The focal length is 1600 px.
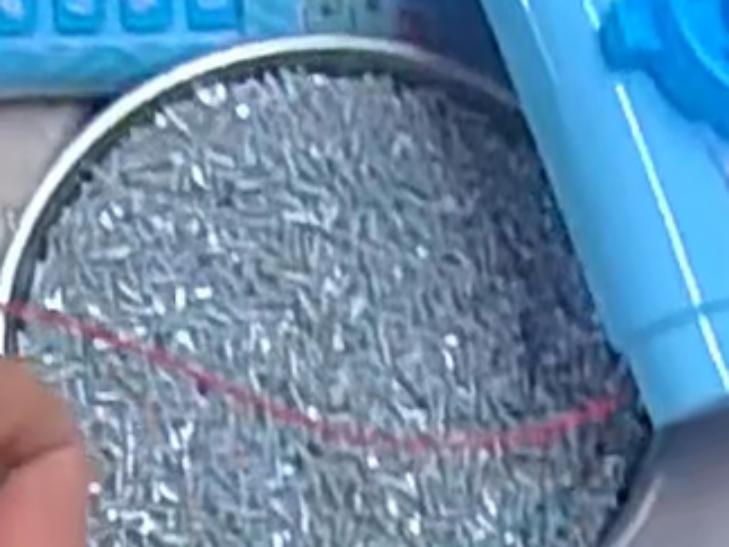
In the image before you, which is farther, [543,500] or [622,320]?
[543,500]

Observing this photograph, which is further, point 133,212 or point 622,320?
point 133,212

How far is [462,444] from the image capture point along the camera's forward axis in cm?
32.8

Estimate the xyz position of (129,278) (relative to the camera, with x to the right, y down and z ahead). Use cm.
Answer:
(-4.9, 0.1, 33.2)

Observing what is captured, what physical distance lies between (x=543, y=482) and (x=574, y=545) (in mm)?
14

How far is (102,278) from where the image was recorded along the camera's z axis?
33.1 cm

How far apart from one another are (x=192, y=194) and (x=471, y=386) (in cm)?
7.1

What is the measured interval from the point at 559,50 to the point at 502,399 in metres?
0.074

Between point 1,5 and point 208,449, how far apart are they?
0.343ft

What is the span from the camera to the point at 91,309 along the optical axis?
32.8 cm

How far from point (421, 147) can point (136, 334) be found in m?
0.074

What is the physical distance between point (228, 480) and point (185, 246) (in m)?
0.051

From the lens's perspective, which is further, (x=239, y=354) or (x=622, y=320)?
(x=239, y=354)

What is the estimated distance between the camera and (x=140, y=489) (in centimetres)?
31.6

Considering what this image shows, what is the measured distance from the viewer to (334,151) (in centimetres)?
34.6

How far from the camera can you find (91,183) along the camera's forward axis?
33.7 cm

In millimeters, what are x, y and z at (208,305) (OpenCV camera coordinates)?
(-33, 7, 335)

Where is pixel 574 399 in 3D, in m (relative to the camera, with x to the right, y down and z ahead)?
(0.043, 0.026, 0.331)

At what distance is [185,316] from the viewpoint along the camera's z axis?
333mm

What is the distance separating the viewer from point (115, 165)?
33.9cm

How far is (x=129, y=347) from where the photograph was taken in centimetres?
32.7
